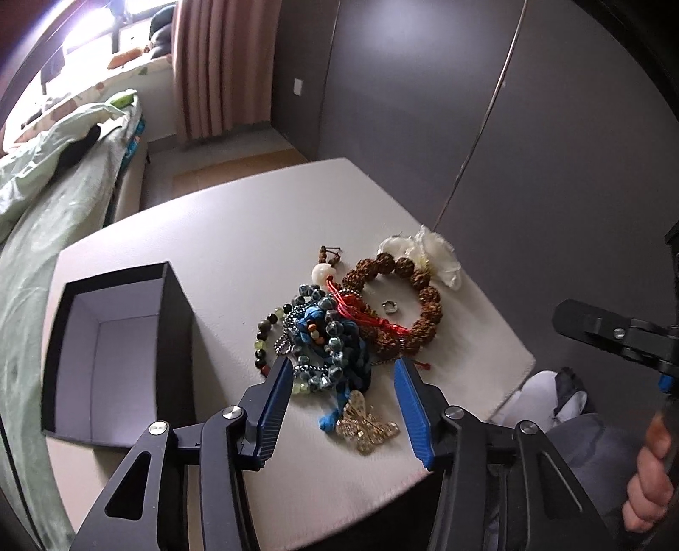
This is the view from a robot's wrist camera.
Does the surface at column 399, row 446 or the surface at column 195, row 157 sit farther from the camera?
The surface at column 195, row 157
The surface at column 152, row 285 is less than 0.09 m from camera, true? Answer yes or no.
No
distance from the white table located at column 221, row 237 to the surface at column 201, row 147? If it isn't there, say 'n/a'.
Approximately 1.460 m
